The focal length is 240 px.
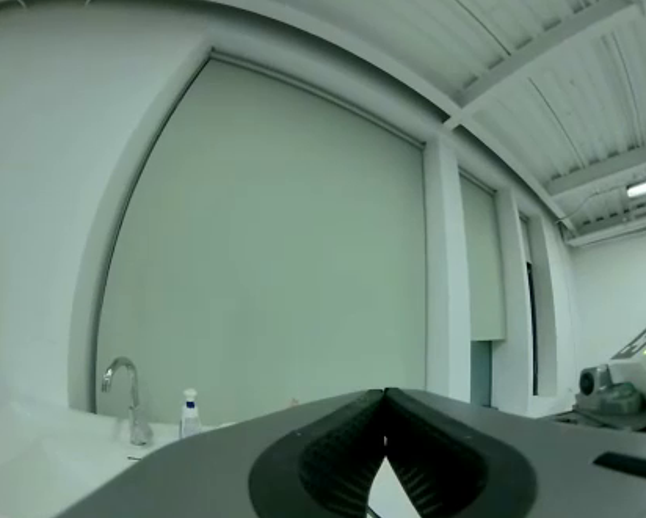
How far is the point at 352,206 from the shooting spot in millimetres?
1166

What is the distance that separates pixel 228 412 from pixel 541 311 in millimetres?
2725

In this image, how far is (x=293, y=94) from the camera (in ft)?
3.971

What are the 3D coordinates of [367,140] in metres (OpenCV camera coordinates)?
(0.239, -0.711, 1.333)

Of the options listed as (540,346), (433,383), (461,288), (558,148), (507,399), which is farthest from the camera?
(540,346)

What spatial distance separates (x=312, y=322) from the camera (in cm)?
94.8

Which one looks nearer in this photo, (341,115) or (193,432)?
(193,432)

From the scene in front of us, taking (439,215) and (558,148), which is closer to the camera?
(439,215)

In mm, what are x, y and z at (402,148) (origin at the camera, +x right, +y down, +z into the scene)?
(493, -749, 1448)

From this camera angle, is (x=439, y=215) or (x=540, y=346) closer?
(x=439, y=215)

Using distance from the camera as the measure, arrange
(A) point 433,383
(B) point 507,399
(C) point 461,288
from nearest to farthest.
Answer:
(A) point 433,383 → (C) point 461,288 → (B) point 507,399

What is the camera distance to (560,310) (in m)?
1.668

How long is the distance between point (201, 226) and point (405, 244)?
97.0 cm

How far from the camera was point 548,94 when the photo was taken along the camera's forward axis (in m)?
1.052

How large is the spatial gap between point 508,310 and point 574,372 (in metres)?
1.766

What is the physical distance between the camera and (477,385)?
1.391 metres

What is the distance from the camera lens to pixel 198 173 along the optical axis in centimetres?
92.9

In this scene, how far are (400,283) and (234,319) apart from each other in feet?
2.596

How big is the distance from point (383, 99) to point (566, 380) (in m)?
3.197

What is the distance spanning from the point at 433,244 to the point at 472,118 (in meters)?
1.004

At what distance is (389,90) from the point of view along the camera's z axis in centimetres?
128.2

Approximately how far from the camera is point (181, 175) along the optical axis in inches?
35.55

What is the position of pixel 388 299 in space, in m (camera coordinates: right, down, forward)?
(0.313, 0.195, 1.108)
